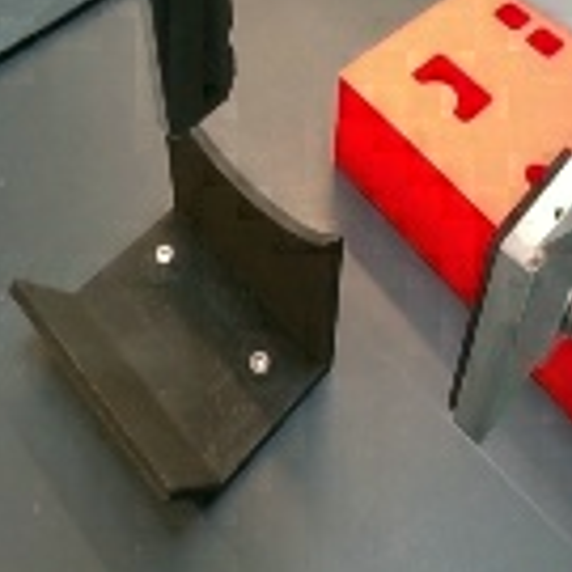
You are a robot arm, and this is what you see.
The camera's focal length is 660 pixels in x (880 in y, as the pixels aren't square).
In this image, is the surface at (x=2, y=239) over 20 cm away from the camera? (yes/no)
Yes
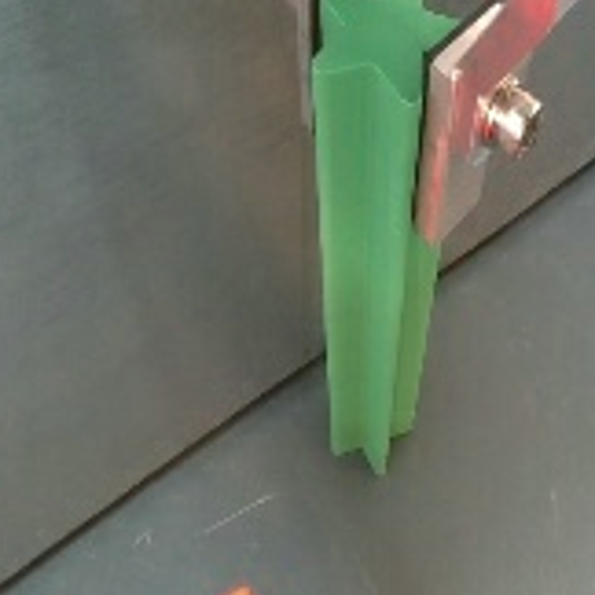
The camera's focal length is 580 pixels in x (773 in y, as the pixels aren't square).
In this image, is the surface at (x=167, y=244) over 10 cm away from the camera? (yes/no)
Yes
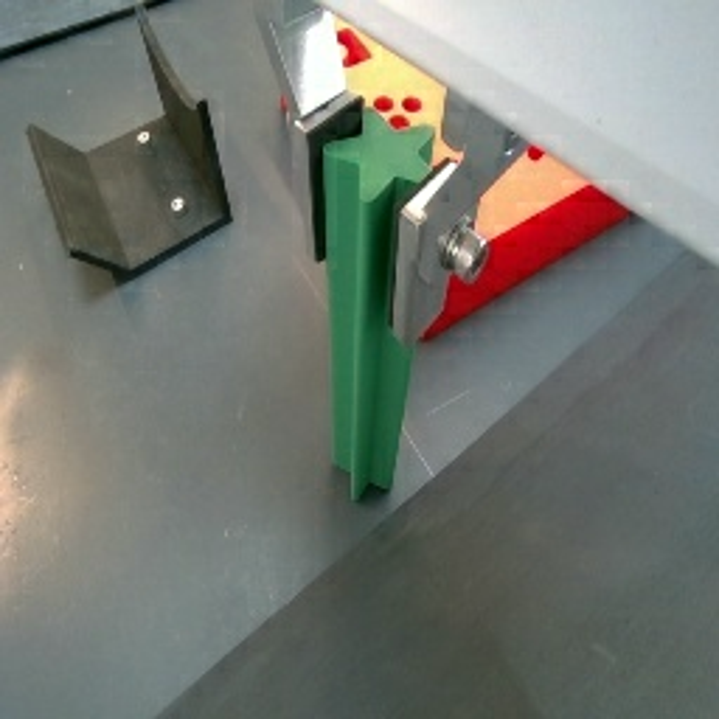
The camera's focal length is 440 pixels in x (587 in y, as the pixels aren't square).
In this image, is the surface at (x=476, y=158) over 6 cm away from the camera? (yes/no)
Yes
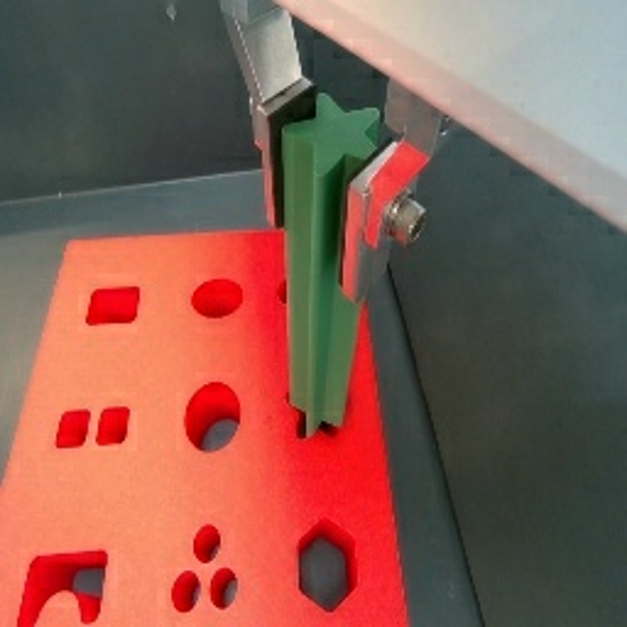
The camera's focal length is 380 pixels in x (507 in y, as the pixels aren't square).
In this image, is the surface at (x=427, y=28) over 10 cm away from the camera? (yes/no)
No
